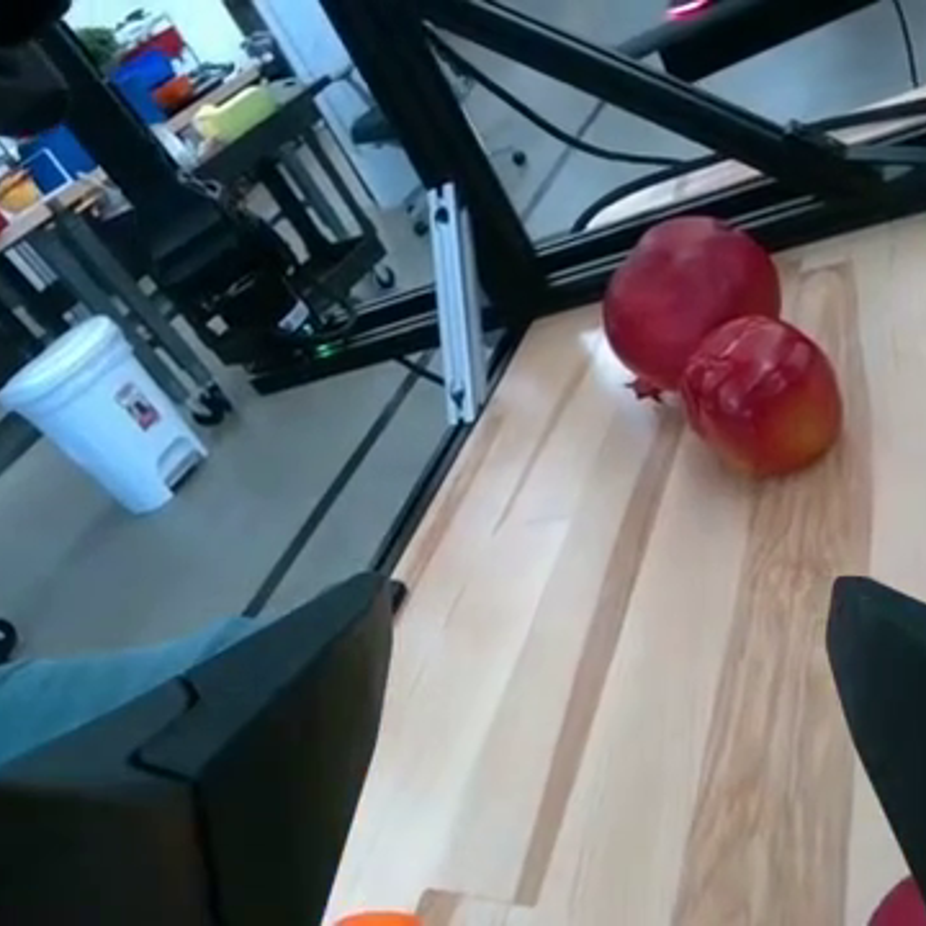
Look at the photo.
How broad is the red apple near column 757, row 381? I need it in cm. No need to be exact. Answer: Approx. 7 centimeters
